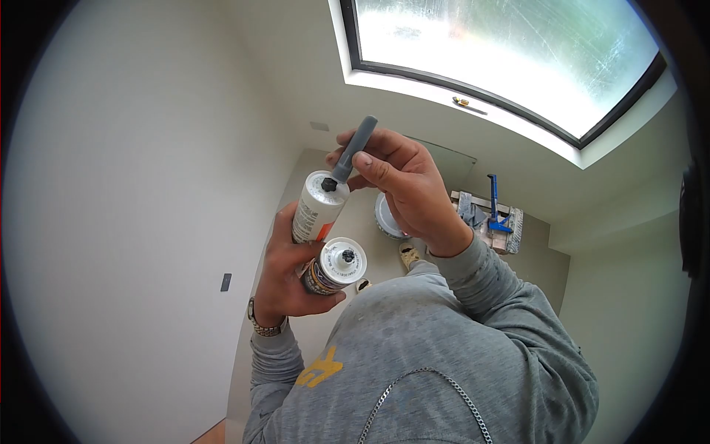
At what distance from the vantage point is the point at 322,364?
24.8cm

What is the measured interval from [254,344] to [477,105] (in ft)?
3.710

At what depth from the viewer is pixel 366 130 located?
0.198 metres

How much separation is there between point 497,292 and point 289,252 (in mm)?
297

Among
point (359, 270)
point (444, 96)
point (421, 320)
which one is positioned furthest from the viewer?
point (444, 96)

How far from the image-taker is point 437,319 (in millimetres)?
252

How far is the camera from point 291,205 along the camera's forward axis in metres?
0.277

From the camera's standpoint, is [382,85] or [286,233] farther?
[382,85]

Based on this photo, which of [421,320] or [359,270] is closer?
[359,270]

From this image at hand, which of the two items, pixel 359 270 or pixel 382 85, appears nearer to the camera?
pixel 359 270

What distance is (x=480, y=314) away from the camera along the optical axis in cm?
30.6

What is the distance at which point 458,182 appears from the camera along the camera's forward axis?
1.332 m

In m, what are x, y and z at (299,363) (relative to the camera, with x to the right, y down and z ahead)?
(-0.097, 0.263, 0.350)

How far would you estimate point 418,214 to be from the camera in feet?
0.685

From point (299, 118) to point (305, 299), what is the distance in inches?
48.16

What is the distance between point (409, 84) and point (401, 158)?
912 mm

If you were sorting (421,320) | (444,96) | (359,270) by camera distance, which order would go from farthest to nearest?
(444,96) > (421,320) > (359,270)

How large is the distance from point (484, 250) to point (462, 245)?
50 millimetres

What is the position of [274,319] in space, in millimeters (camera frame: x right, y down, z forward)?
(-110, 141, 288)

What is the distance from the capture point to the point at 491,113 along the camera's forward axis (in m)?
0.801

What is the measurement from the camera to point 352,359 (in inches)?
9.43

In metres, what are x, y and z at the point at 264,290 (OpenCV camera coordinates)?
(-0.115, 0.091, 0.272)

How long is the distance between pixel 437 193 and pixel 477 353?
6.65 inches
